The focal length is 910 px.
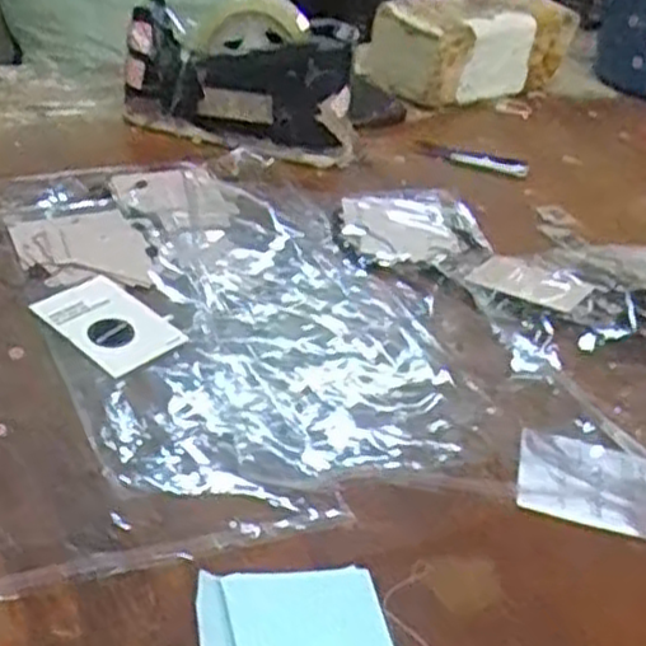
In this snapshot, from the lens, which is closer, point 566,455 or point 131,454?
point 131,454

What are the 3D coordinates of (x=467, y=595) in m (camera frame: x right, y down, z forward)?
(0.071, 0.135, 0.451)

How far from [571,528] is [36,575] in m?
0.285

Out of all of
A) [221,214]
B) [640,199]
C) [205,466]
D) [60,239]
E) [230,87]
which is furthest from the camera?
[640,199]

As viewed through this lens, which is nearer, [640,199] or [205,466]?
[205,466]

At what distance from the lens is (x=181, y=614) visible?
40.9 centimetres

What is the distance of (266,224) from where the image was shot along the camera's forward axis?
71.4 cm

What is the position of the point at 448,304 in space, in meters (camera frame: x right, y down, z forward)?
(0.088, -0.012, 0.662)

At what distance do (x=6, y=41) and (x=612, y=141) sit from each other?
5.377 ft

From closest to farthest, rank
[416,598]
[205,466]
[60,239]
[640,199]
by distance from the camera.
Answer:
[416,598]
[205,466]
[60,239]
[640,199]

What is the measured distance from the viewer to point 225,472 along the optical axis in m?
0.488

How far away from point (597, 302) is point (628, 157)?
13.76 inches

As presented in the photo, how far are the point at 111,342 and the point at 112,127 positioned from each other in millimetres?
322

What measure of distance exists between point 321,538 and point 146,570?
0.090m

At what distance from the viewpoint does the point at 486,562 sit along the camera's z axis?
46.9cm

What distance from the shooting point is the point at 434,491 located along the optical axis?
0.499 m

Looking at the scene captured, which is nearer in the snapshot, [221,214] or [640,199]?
[221,214]

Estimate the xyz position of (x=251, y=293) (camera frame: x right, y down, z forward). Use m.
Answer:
(-0.050, -0.020, 0.633)

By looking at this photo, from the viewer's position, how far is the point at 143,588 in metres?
0.419

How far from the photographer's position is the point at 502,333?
2.003 feet

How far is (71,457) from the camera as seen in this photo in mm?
482

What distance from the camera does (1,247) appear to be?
63.1 centimetres

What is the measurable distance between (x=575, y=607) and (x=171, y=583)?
202 mm
